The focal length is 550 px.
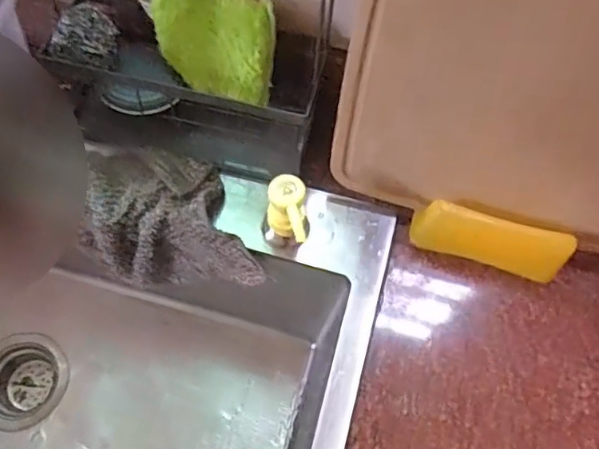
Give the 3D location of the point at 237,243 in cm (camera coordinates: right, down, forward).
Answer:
(-5.5, 1.7, 48.9)

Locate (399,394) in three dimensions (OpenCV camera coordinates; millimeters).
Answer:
(80, 137, 451)

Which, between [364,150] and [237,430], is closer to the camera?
[364,150]

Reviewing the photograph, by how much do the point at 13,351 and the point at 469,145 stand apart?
1.817 feet

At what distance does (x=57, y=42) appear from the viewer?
45.4 cm

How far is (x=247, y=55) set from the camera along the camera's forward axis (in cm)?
45.5

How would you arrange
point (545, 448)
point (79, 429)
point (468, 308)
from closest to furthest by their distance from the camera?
point (545, 448)
point (468, 308)
point (79, 429)

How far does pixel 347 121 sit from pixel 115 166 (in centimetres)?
21.5

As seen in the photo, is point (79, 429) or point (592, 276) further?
point (79, 429)

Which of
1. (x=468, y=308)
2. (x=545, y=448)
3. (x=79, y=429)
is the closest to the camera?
(x=545, y=448)

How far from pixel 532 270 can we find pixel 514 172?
8.4 centimetres

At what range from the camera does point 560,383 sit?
46.0cm

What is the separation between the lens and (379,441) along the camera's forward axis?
43.4cm

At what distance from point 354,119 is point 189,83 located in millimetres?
157

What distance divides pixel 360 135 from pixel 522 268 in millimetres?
180

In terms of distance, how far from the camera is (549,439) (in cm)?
43.9

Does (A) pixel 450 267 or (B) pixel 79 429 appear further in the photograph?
(B) pixel 79 429

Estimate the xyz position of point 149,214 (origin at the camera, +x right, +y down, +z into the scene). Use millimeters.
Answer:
(-135, -9, 492)

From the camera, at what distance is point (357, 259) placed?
1.617ft

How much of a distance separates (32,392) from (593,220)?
64.6 cm

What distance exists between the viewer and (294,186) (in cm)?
43.4

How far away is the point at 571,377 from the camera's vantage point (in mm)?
463

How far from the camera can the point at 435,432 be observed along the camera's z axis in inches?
17.29
